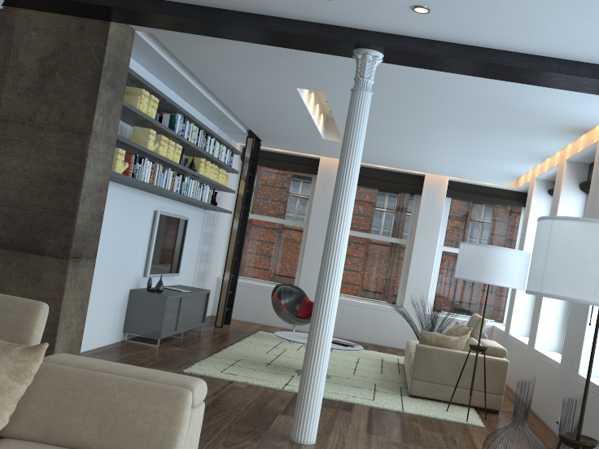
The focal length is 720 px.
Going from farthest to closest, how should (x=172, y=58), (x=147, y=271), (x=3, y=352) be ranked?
1. (x=147, y=271)
2. (x=172, y=58)
3. (x=3, y=352)

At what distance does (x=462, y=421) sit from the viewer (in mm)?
6758

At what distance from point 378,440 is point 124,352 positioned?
3.24 m

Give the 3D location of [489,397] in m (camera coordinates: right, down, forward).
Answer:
(2.02, 1.84, 7.51)

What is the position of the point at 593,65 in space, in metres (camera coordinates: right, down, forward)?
(2.04, -1.10, 4.95)

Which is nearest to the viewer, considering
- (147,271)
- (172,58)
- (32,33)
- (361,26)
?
(361,26)

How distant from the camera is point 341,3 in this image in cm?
472

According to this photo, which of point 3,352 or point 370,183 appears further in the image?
point 370,183

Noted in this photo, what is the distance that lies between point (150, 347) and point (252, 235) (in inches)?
190

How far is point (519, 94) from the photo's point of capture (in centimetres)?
610

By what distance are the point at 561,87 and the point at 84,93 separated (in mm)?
3676

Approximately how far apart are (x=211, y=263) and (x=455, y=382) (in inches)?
216

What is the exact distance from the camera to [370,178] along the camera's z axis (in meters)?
12.5

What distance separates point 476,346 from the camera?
7.11 m

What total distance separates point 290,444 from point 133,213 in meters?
3.90

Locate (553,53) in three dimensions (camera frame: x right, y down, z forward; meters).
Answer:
(1.73, -1.17, 4.90)

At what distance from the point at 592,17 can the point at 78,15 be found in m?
3.81

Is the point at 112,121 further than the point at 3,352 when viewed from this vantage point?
Yes

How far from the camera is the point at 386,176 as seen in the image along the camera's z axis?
1253 centimetres

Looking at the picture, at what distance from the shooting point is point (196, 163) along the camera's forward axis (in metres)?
9.29

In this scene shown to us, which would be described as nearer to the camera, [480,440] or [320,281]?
[320,281]

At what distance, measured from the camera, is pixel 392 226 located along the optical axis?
12589 mm

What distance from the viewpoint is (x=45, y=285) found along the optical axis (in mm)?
5797
